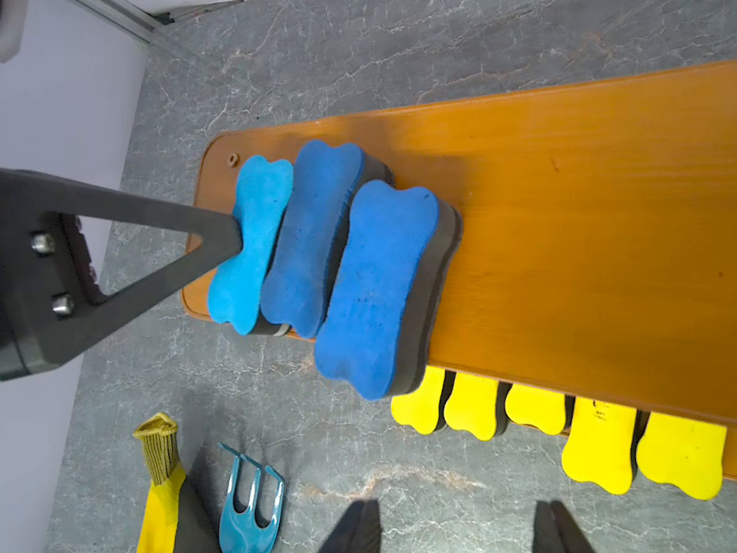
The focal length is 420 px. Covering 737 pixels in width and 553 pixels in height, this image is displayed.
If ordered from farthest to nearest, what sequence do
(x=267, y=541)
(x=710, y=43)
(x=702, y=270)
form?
(x=267, y=541)
(x=710, y=43)
(x=702, y=270)

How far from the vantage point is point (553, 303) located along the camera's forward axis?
0.425 ft

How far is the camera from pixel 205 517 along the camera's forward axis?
42.6 cm

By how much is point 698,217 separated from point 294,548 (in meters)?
0.383

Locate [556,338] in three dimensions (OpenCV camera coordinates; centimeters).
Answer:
(6.1, 1.9, 12.7)

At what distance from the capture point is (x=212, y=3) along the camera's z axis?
1.972ft

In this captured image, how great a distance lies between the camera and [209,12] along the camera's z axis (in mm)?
588

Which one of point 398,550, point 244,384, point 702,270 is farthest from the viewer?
point 244,384

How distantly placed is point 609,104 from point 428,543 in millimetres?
287

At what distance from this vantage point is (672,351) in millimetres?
106

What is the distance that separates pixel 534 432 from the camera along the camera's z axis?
0.260 m

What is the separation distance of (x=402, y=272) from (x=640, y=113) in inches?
3.52

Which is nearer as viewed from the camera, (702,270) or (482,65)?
(702,270)

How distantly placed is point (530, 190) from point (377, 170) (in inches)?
2.40

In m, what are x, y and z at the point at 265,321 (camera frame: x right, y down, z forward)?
(-0.041, 0.018, 0.190)

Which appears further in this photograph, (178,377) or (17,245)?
(178,377)

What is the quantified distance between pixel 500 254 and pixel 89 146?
665mm

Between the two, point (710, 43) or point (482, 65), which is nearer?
point (710, 43)

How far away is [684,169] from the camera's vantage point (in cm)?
11.1

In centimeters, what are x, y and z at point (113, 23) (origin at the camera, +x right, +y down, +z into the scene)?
(-33.2, -31.8, 66.0)

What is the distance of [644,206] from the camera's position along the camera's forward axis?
4.58 inches

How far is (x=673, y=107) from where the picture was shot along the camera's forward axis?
0.377 feet

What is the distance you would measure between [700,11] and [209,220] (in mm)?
305
